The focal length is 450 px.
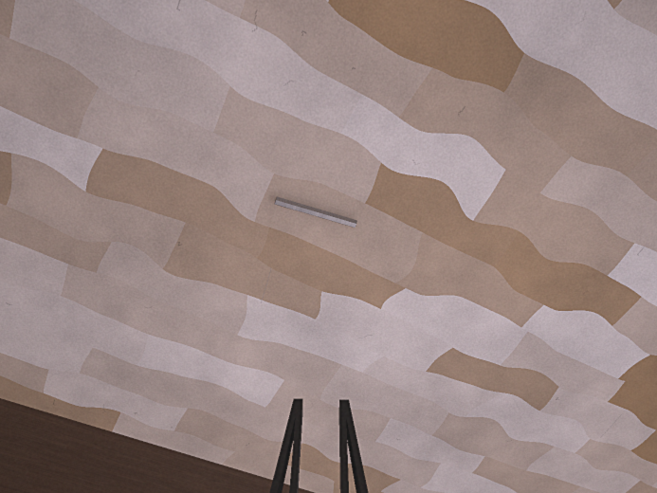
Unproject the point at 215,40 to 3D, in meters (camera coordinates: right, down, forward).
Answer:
(-0.043, -0.078, 0.171)

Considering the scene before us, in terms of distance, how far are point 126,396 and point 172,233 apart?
0.115 m

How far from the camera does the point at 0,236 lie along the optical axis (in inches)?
8.34

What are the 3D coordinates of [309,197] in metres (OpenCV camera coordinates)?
(-0.008, -0.022, 0.203)

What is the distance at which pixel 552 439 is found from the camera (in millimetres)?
284

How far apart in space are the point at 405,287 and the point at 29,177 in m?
0.178

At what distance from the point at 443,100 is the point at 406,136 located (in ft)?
0.065

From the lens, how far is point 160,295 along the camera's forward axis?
22.9 cm

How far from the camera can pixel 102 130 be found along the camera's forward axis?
188mm

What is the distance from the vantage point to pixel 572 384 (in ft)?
0.855

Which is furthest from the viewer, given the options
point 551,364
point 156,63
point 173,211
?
point 551,364

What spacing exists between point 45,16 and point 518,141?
0.191 meters

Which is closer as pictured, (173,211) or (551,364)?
(173,211)

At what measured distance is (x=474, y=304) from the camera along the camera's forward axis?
0.763ft

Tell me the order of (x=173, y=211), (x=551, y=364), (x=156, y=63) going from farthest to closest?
(x=551, y=364) > (x=173, y=211) > (x=156, y=63)

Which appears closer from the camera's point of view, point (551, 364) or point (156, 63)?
point (156, 63)

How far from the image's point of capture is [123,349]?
24.6 cm

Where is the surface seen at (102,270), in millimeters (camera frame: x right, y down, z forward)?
(-110, 12, 221)

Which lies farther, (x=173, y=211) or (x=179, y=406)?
(x=179, y=406)

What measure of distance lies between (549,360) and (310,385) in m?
0.135

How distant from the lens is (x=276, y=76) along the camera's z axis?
7.00 inches

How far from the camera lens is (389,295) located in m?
0.229

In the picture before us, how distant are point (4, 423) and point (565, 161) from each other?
1.507m
